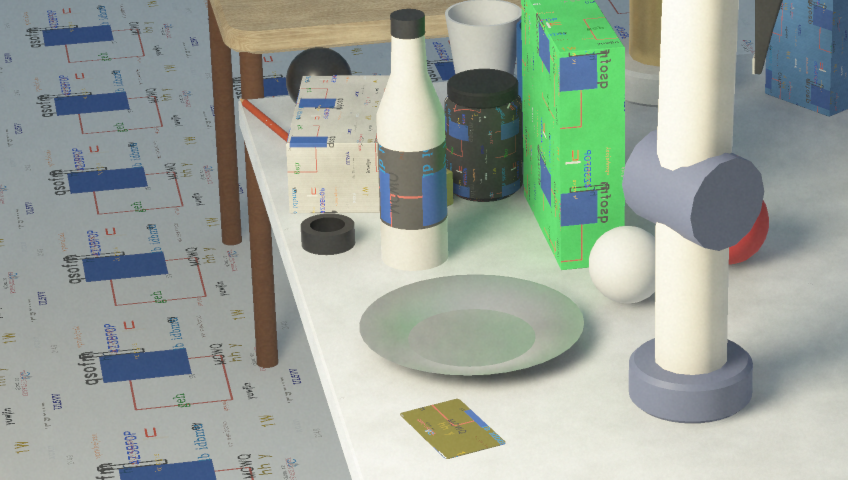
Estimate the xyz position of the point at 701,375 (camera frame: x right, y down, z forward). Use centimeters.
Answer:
(22.1, 10.8, 238.3)

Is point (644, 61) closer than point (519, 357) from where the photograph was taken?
No

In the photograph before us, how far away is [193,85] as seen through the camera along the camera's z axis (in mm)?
4712

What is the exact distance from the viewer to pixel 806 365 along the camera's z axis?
8.101ft

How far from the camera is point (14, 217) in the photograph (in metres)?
4.27

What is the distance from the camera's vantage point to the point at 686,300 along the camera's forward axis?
2358 mm

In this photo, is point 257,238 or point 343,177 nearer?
point 343,177

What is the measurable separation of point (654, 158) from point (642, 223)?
40.1 cm

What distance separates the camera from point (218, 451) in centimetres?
363.0

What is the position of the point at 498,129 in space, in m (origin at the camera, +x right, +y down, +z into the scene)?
(0.069, -0.102, 2.750)

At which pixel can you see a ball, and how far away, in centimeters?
[624,264], 254.3 centimeters

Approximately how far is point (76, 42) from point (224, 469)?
147.5 cm

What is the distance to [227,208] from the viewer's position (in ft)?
13.59

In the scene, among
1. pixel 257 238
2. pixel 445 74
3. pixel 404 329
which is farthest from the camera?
pixel 445 74

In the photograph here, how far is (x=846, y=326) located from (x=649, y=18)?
0.54m

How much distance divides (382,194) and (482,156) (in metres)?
0.15

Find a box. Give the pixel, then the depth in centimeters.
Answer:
(335, 145), 274.0 centimeters

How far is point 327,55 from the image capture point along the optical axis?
2.96 metres

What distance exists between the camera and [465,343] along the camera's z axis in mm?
2513
